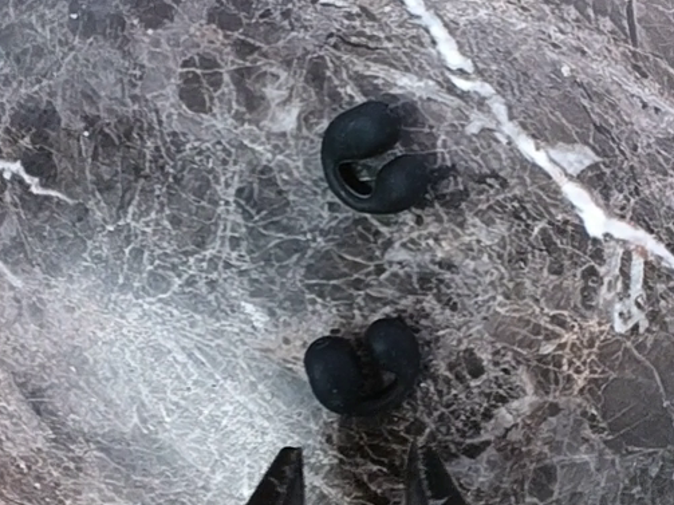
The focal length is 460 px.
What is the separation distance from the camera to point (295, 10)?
118mm

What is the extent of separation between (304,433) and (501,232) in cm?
7.1

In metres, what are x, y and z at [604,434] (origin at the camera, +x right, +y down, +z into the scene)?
(0.069, 0.048, 0.099)

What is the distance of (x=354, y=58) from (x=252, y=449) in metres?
0.107

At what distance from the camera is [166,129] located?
4.82 inches

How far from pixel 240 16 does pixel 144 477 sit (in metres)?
0.140

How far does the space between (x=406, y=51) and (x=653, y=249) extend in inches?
3.29

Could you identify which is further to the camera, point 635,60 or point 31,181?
point 31,181

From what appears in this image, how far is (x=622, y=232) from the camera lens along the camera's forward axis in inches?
3.98

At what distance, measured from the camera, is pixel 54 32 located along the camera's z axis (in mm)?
134

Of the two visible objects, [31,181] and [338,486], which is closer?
[338,486]

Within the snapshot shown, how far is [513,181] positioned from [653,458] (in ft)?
0.283

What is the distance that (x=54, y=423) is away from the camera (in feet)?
0.411

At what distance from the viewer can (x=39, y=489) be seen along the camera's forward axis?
12.6 cm

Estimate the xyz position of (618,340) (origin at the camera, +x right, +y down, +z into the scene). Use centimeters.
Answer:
(7.1, 2.3, 10.0)

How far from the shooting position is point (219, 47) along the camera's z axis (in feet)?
0.398

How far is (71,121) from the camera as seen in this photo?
12.9cm

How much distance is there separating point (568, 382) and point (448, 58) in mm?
89

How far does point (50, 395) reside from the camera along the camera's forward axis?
0.126 meters

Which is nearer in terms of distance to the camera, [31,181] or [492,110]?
[492,110]

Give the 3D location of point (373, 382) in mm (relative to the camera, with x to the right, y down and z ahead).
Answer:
(9, 32, 109)
